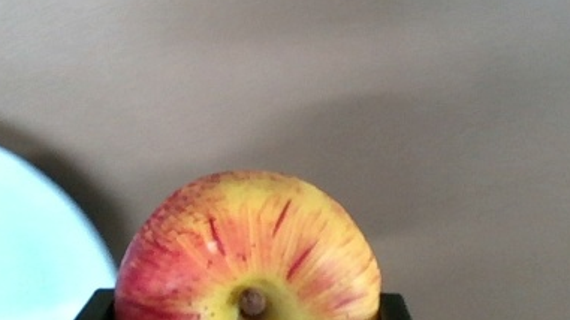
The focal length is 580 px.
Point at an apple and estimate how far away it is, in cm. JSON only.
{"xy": [247, 305], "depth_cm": 13.8}
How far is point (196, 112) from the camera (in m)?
0.274
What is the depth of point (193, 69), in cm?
27.0
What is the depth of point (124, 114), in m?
0.270
